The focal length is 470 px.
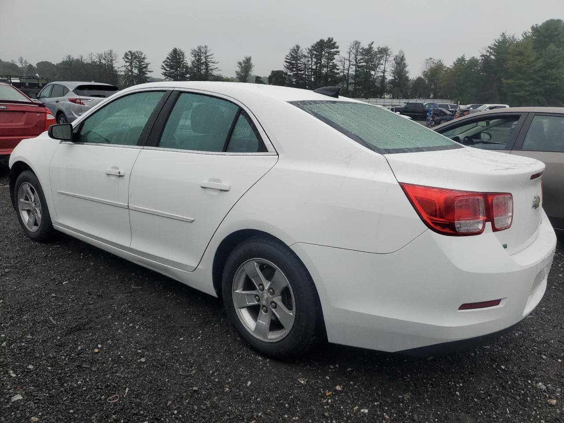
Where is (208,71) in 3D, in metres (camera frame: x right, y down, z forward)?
(-12.53, -23.82, 79.19)

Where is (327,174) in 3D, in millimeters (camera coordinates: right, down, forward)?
(224, -183, 2289)

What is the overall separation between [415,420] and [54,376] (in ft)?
5.97

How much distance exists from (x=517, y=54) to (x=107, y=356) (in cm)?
8884

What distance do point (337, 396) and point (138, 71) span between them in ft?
265

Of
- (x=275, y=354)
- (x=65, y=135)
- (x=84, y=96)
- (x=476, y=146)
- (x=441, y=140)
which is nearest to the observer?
(x=275, y=354)

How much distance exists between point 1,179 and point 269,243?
7.33 meters

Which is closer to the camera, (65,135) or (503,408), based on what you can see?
(503,408)

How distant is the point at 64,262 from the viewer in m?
4.01

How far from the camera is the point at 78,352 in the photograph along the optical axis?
2658 millimetres

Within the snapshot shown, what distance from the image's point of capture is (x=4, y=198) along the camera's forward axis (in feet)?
21.2

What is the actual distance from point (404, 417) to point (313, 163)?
1.30 metres

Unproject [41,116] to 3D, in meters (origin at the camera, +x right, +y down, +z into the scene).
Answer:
(-4.07, -1.62, 7.91)

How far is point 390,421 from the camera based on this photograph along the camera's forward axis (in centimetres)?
217

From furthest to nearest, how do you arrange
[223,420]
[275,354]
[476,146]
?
1. [476,146]
2. [275,354]
3. [223,420]

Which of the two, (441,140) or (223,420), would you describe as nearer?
(223,420)

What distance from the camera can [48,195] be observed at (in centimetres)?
404

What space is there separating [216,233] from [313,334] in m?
0.79

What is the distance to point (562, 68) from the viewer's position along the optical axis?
74688mm

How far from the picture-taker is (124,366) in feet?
8.34

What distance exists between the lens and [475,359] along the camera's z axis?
273 cm

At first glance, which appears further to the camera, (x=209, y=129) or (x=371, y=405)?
(x=209, y=129)

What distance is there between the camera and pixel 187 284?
9.94ft
